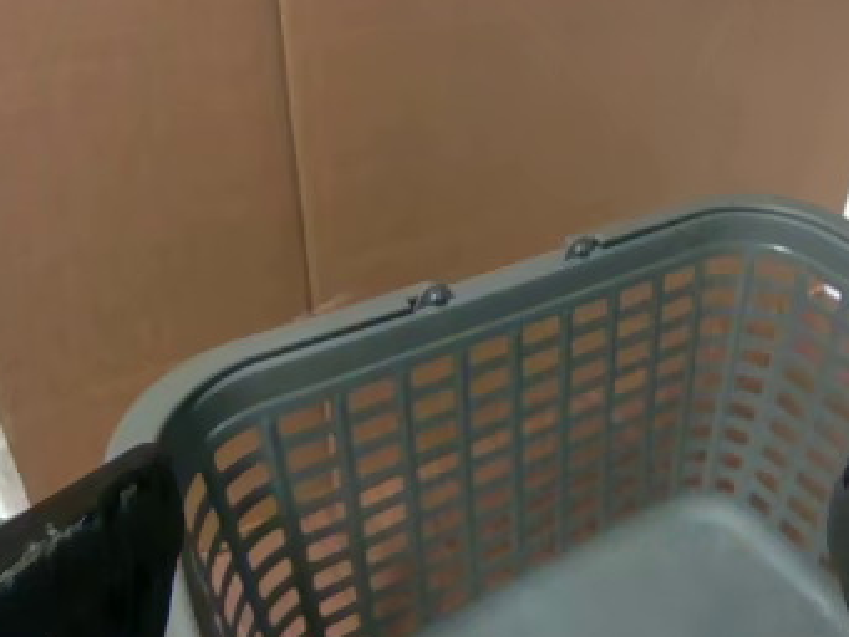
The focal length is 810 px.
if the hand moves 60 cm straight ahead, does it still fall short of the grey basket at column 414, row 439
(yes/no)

No.

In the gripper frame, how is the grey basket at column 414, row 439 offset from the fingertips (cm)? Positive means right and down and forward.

[-4.6, 22.9, 26.1]

